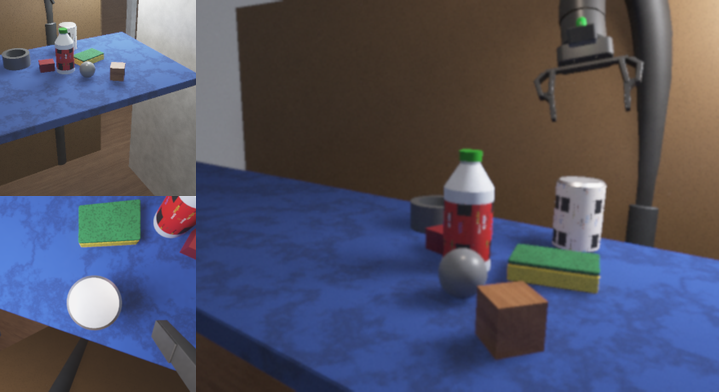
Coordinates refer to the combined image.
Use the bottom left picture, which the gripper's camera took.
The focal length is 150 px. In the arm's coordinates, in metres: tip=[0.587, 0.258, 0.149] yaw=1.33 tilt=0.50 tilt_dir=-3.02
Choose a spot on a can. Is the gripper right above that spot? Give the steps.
Can: at (94, 302)
Going straight down, the gripper lands at: (90, 312)
Offset right in the picture: about 0.005 m
Offset up in the picture: about 0.014 m
Picture right, in the arm's axes = (cos(yaw), sin(yaw)) = (cos(1.33), sin(1.33)) = (0.238, 0.971)
Picture up, in the arm's axes = (-sin(yaw), cos(yaw)) = (-0.971, 0.238)
Move = offset right * picture right + offset up * picture up = 0.005 * (0.238, 0.971) + 0.014 * (-0.971, 0.238) = (-0.012, 0.008) m
New position = tip + move = (0.587, 0.258) + (-0.012, 0.008) = (0.575, 0.266) m
Distance to move = sqrt((-0.012)^2 + 0.008^2) = 0.014 m
Lined up (within 0.02 m)? 0.014 < 0.02, so yes
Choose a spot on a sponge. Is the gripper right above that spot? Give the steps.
Sponge: at (109, 223)
Going straight down, the gripper lands at: (90, 312)
Offset right in the picture: about 0.027 m
Offset up in the picture: about 0.156 m
Picture right, in the arm's axes = (cos(yaw), sin(yaw)) = (cos(1.33), sin(1.33)) = (0.238, 0.971)
Picture up, in the arm's axes = (-sin(yaw), cos(yaw)) = (-0.971, 0.238)
Move = offset right * picture right + offset up * picture up = 0.027 * (0.238, 0.971) + 0.156 * (-0.971, 0.238) = (-0.145, 0.063) m
New position = tip + move = (0.587, 0.258) + (-0.145, 0.063) = (0.442, 0.321) m
Distance to move = sqrt((-0.145)^2 + 0.063^2) = 0.158 m
Lined up (within 0.02 m)? 0.158 >= 0.02, so no
